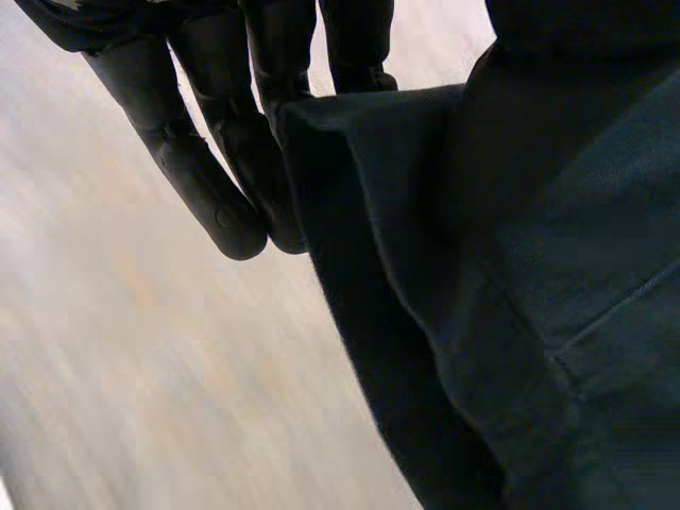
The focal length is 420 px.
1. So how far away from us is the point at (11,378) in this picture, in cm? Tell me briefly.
The point at (11,378) sits 35.8 centimetres from the camera.
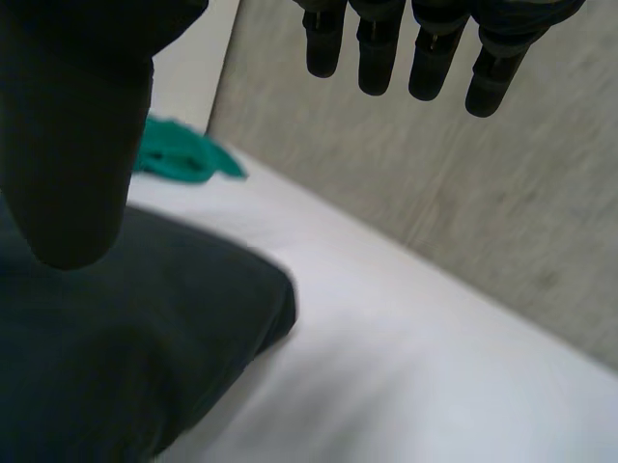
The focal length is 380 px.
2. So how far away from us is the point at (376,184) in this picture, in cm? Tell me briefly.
The point at (376,184) sits 70.2 centimetres from the camera.
